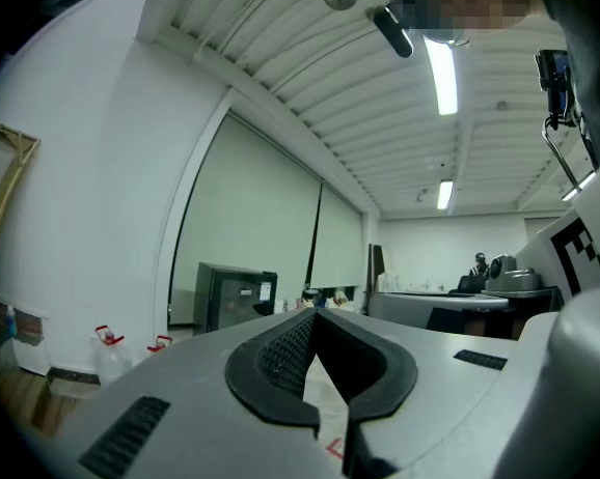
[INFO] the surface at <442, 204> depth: 240 cm
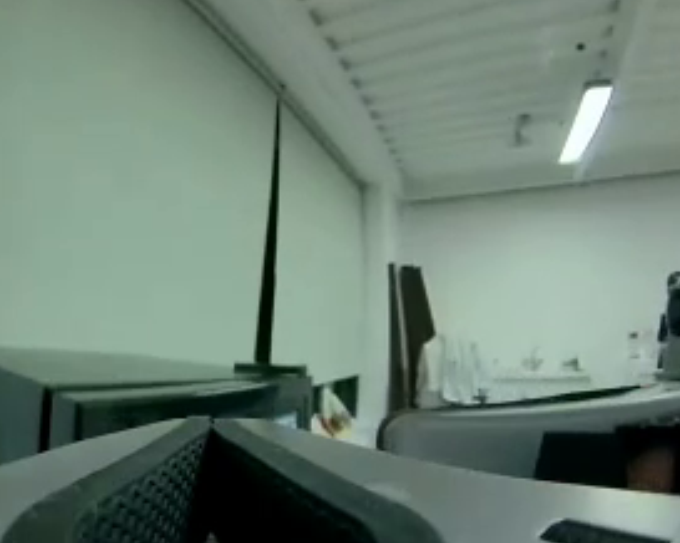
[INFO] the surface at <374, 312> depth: 375 cm
